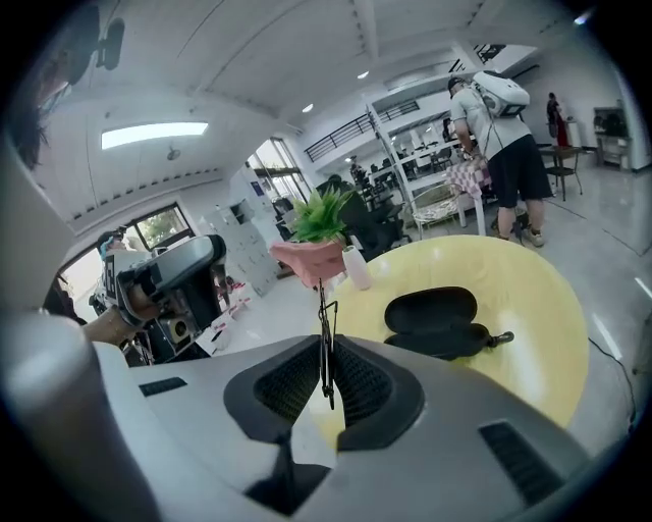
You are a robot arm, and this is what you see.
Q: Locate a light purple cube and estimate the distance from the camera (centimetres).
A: I can't find the light purple cube in this picture.
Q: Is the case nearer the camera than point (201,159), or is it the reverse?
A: I'd say the case.
